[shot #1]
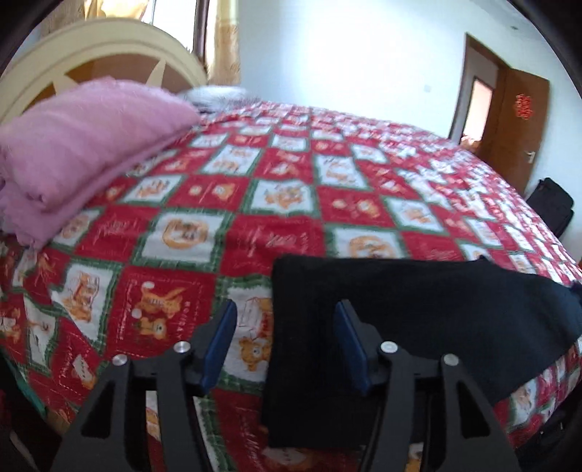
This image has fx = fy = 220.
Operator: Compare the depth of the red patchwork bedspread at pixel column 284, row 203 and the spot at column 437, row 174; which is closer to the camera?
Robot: the red patchwork bedspread at pixel column 284, row 203
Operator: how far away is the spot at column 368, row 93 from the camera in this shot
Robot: approx. 1722 millimeters
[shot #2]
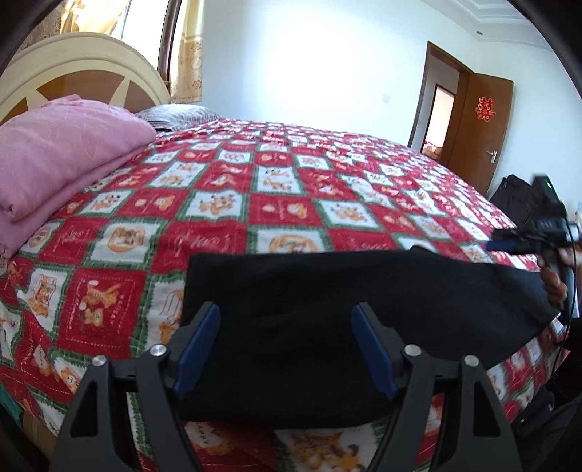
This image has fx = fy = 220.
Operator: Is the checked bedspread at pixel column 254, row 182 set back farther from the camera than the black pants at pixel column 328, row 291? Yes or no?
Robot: yes
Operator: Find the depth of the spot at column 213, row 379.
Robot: approx. 112 millimeters
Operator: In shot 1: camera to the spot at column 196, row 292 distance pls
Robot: approx. 166 millimeters
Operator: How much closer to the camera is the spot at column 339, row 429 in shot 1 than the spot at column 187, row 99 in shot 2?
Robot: 1194 millimeters
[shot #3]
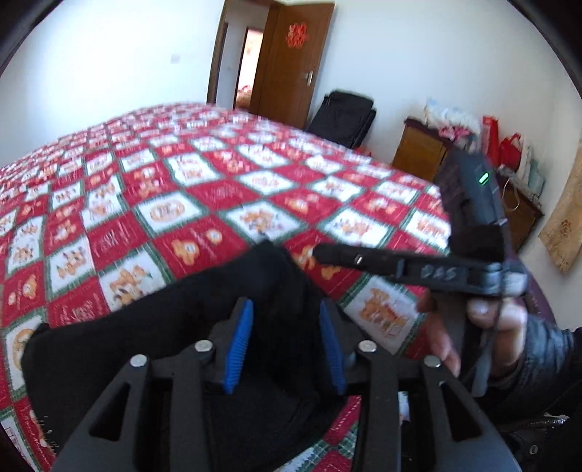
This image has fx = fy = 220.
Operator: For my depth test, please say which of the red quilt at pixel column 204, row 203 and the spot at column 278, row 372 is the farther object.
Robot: the red quilt at pixel column 204, row 203
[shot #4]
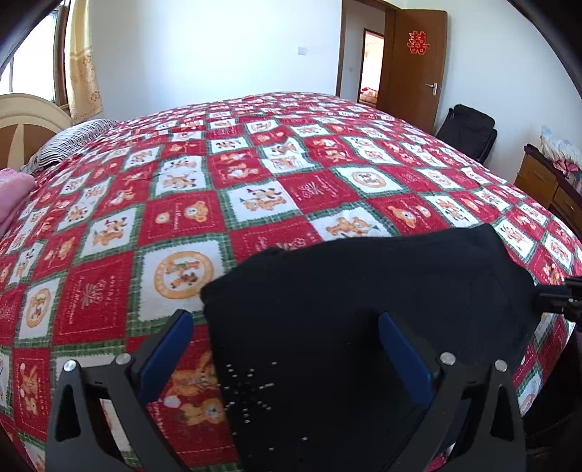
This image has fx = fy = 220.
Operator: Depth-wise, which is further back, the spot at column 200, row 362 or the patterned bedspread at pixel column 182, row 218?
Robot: the patterned bedspread at pixel column 182, row 218
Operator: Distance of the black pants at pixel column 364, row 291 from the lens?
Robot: approx. 122 millimeters
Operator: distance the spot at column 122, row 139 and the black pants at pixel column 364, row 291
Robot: approx. 810 millimeters
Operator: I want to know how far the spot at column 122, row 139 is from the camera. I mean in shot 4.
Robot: approx. 532 millimeters
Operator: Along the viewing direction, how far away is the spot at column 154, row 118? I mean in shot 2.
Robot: approx. 764 millimeters
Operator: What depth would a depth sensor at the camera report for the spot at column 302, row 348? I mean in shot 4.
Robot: approx. 103 millimeters
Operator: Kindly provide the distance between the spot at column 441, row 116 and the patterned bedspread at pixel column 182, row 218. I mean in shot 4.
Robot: approx. 2701 millimeters
